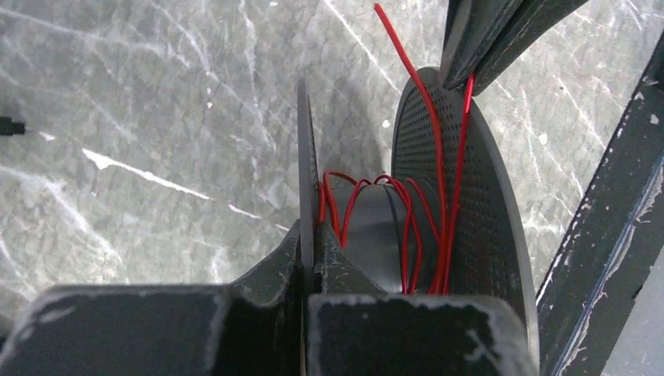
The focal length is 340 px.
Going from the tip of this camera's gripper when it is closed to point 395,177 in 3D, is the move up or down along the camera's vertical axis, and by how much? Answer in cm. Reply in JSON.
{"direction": "up", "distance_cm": 2.7}

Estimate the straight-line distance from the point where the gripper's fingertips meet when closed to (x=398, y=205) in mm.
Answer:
45

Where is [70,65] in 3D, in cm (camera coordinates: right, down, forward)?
(-19.0, -9.0, 24.2)

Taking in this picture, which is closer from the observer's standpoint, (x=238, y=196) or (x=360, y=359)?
(x=360, y=359)

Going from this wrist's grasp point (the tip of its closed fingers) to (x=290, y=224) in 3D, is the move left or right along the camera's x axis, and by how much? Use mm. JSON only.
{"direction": "left", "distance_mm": 29}

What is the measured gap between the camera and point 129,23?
24.6 cm

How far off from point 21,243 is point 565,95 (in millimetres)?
483

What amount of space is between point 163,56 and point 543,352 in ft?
1.510

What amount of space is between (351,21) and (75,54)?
20.8 centimetres

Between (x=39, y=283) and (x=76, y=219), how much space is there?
5.7 cm

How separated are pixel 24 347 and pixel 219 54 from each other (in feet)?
0.871

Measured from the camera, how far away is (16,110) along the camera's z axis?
0.240 m

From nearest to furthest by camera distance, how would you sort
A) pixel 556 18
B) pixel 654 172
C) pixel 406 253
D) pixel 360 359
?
pixel 360 359
pixel 556 18
pixel 406 253
pixel 654 172

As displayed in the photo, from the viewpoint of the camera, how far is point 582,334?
35.9 centimetres

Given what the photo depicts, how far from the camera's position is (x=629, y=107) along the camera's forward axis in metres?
0.338

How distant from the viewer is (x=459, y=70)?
111mm

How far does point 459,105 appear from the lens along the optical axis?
13.5 centimetres

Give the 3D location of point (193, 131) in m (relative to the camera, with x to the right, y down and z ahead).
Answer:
(-0.108, -0.046, 0.264)

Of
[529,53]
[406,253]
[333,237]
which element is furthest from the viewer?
[529,53]

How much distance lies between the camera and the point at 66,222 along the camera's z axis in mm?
255

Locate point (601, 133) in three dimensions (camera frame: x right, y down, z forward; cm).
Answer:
(27.2, -5.7, 33.6)

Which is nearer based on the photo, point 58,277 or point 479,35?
point 479,35

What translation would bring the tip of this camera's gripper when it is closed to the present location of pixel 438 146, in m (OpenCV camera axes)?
(0.056, -0.038, 0.009)

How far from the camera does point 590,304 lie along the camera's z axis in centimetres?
35.6

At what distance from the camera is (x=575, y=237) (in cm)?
34.6

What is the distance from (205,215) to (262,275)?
204 mm

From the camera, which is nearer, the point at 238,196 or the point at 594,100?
the point at 238,196
